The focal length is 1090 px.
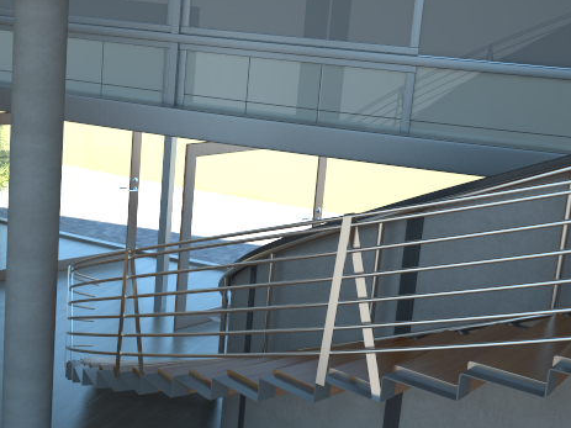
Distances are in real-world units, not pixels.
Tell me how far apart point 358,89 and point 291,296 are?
4132 mm

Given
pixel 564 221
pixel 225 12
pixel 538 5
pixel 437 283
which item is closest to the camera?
pixel 564 221

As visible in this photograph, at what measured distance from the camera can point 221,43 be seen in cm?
1115

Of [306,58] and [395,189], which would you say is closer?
[306,58]

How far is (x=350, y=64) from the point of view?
1085 centimetres

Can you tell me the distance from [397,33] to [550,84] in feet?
4.87

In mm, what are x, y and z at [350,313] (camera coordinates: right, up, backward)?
(387, -601, -6673)

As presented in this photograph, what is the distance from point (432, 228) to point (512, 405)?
102 centimetres

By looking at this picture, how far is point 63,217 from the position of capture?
12.9 metres

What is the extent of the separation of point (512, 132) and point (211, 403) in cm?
383

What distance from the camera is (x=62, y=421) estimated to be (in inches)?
352

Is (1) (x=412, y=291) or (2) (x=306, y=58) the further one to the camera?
(2) (x=306, y=58)

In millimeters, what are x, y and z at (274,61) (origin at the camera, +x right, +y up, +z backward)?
(-117, 1541, -11081)

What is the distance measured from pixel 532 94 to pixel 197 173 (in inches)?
130

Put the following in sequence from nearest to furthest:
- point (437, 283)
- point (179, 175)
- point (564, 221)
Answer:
point (564, 221) → point (437, 283) → point (179, 175)

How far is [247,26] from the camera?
36.4ft

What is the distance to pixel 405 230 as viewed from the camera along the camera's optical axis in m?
6.27

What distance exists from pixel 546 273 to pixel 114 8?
7078mm

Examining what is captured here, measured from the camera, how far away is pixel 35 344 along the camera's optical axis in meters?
7.90

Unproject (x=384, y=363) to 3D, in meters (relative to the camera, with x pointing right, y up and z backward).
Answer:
(0.46, -0.71, -5.28)

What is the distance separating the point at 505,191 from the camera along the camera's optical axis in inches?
172

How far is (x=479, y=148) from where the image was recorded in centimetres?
1045

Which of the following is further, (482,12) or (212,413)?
(482,12)
